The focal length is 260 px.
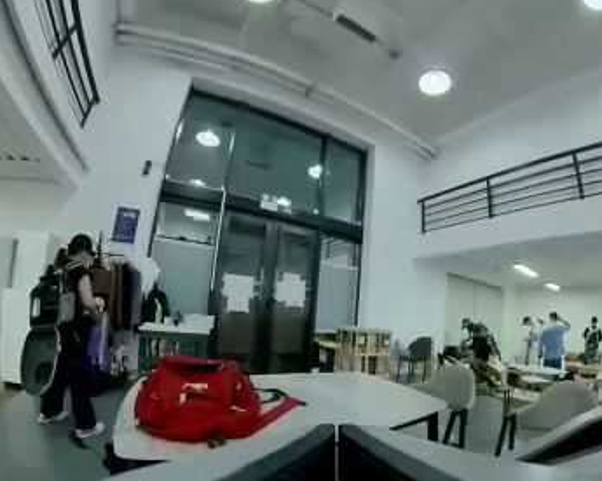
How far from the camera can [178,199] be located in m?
3.633

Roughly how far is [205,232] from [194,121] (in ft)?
5.810

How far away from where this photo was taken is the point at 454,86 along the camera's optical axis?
3.849 meters

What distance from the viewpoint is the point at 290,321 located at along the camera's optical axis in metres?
3.943

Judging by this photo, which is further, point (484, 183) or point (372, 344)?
point (484, 183)

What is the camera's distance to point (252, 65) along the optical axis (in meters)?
3.879

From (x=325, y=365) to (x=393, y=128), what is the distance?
446.5 centimetres

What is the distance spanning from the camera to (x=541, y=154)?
122.80 inches

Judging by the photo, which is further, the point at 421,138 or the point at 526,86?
the point at 421,138

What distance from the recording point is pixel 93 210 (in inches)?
113.26

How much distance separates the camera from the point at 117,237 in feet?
9.678

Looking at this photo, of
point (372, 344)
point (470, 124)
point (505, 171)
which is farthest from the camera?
point (470, 124)

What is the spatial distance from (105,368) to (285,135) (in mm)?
4268

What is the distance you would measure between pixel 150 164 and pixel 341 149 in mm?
3350

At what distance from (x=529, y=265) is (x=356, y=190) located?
3784mm

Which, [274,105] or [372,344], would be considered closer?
[372,344]

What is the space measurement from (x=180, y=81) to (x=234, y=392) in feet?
14.543

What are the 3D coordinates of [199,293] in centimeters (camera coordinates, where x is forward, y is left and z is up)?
(348.3, 139.3, -69.0)

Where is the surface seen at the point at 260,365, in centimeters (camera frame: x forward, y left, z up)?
(360.1, 62.9, -181.8)

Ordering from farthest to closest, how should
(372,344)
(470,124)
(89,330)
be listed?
(470,124) > (372,344) > (89,330)

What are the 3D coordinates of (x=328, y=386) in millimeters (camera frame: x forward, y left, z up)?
(998, -110, -614)

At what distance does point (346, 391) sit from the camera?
0.938 metres

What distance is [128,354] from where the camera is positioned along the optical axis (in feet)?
8.252
